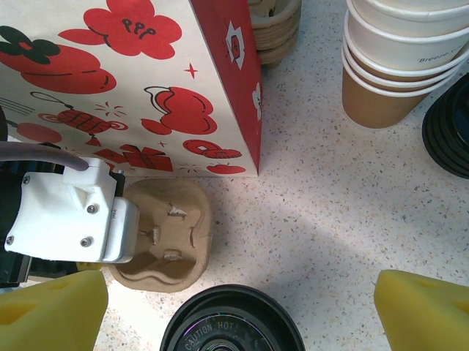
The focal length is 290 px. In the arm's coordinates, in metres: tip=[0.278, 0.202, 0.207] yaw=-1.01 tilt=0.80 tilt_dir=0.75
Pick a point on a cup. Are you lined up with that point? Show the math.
Cup: pixel (393, 51)
Going straight down, the gripper lands at: (278, 277)
Gap right in the picture ≈ 0.086 m
Gap up in the picture ≈ 0.133 m
Picture right, in the arm's axes = (cos(yaw), sin(yaw)) = (cos(-1.01), sin(-1.01)) = (0.532, -0.847)
Picture up, in the arm's axes = (-sin(yaw), cos(yaw)) = (0.847, 0.532)
Move = gap right * picture right + gap up * picture up = 0.086 * (0.532, -0.847) + 0.133 * (0.847, 0.532) = (0.158, -0.002) m
Goal = tip + move = (0.278, 0.202) + (0.158, -0.002) = (0.436, 0.200) m
Distance to move = sqrt(0.158^2 + (-0.002)^2) = 0.158 m
Lined up (within 0.02 m)? 0.158 >= 0.02, so no
